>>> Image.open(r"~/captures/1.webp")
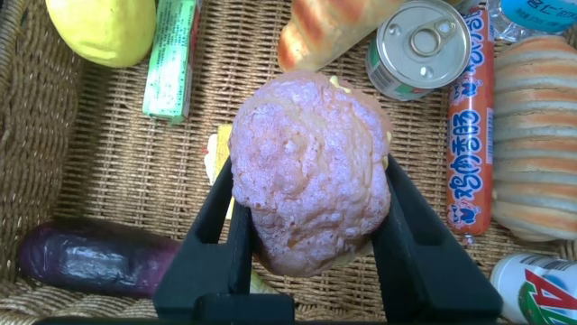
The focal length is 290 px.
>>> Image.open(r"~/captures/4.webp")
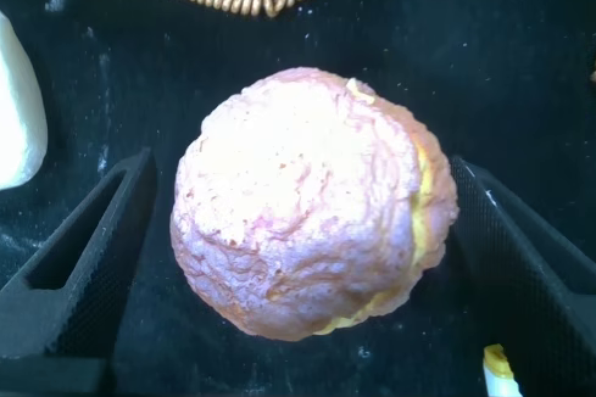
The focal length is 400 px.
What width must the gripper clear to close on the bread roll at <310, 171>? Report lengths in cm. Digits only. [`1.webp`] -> 4.3
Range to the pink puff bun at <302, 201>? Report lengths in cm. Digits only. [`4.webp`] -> 8.1
